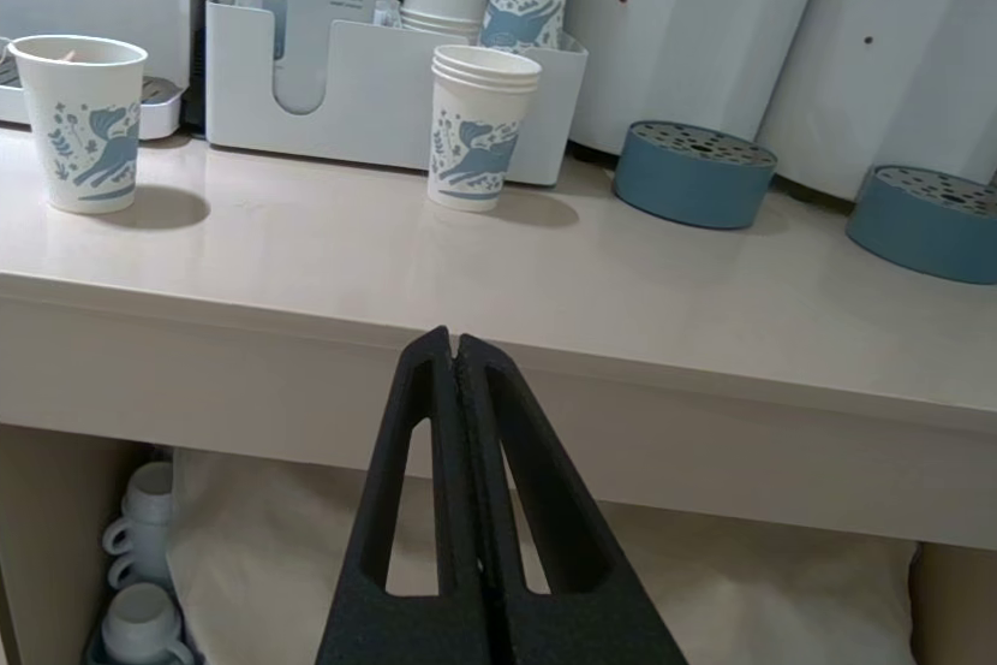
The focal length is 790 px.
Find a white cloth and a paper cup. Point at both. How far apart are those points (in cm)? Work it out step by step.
White cloth: pixel (777, 597), depth ≈ 69.3 cm
Paper cup: pixel (526, 5), depth ≈ 57.0 cm
Offset in the image plane ≈ 52.1 cm
Depth offset = 69.3 − 57.0 = 12.3 cm
Distance = √(offset in the image plane² + depth offset²) = √(52.1² + 12.3²) = 53.5 cm
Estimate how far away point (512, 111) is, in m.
0.531
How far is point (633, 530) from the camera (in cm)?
72.4
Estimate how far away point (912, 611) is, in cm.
76.3
